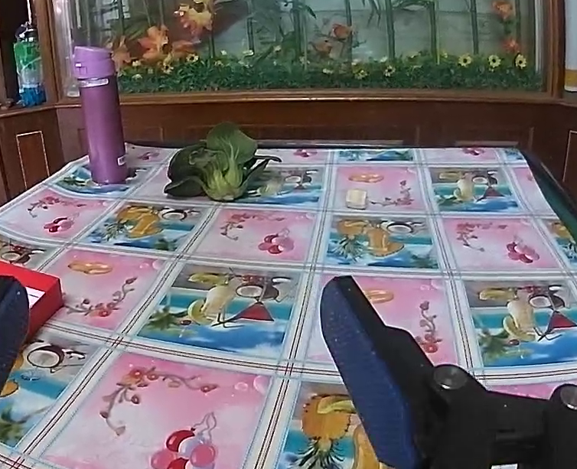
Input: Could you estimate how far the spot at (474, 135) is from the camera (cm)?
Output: 144.0 centimetres
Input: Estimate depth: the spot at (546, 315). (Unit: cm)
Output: 39.6 centimetres
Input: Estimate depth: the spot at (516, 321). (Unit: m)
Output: 0.393 metres
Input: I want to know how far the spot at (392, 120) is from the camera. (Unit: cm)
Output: 143.9 centimetres
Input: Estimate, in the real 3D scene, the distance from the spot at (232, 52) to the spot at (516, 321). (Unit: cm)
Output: 136.1 centimetres
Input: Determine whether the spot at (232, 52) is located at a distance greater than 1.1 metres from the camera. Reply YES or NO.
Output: YES
